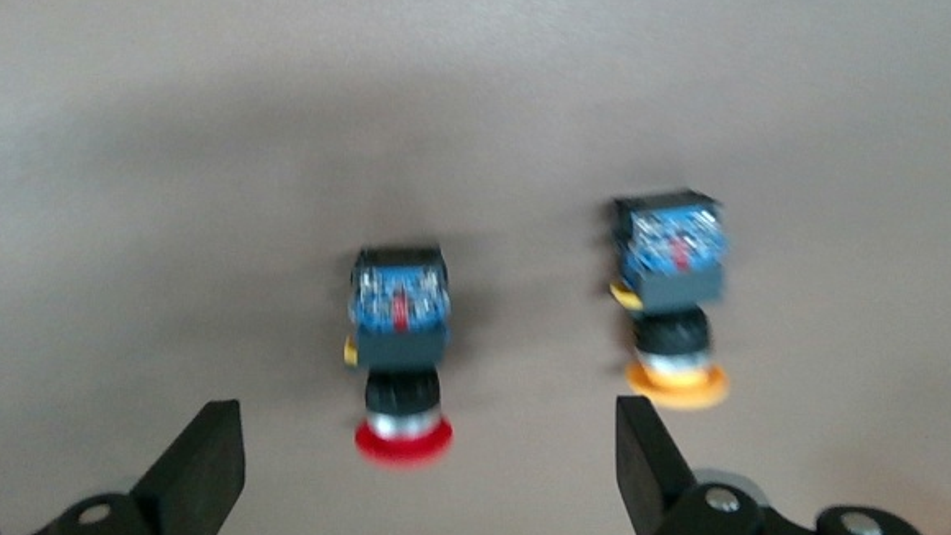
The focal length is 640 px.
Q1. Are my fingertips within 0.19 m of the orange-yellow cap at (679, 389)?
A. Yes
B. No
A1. A

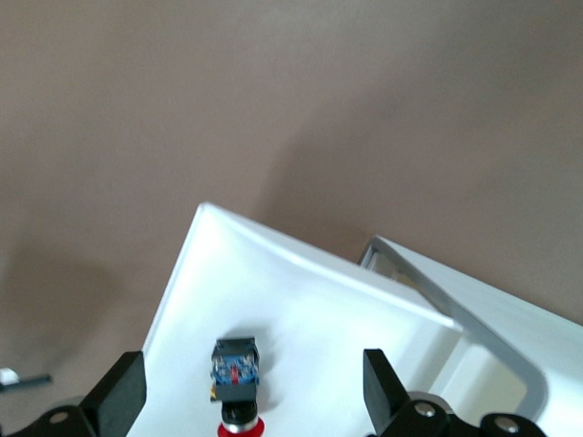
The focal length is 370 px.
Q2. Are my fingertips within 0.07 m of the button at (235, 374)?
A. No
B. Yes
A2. A

